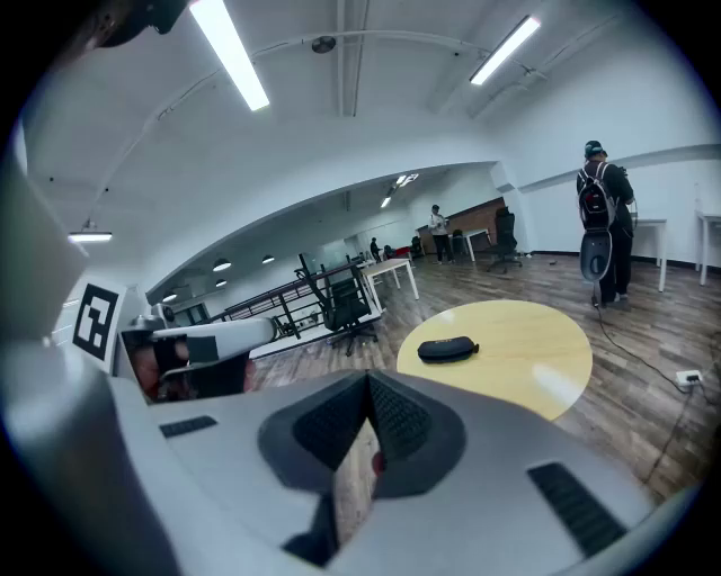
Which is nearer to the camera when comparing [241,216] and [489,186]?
[241,216]

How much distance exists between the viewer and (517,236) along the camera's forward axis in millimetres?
2985

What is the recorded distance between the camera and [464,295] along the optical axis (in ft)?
8.092

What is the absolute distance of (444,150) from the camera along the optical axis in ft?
8.090

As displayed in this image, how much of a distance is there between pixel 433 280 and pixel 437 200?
369.5cm

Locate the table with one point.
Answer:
(541, 354)

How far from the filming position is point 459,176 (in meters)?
4.159

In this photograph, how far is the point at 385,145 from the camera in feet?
7.769

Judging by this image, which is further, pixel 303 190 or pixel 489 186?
pixel 489 186

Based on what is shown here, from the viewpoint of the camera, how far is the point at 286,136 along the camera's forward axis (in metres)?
2.135

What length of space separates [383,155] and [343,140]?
0.717 m

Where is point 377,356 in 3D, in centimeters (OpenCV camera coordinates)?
(14.0, 79.5, 180.2)

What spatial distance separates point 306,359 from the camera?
2195 millimetres

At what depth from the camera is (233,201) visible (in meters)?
2.255

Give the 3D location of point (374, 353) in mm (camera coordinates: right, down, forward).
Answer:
(106, 791, 1859)

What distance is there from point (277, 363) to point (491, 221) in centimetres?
568.5

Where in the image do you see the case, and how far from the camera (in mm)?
[448, 351], 444 mm

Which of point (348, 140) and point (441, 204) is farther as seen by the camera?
point (441, 204)

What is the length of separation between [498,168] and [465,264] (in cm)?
244.4
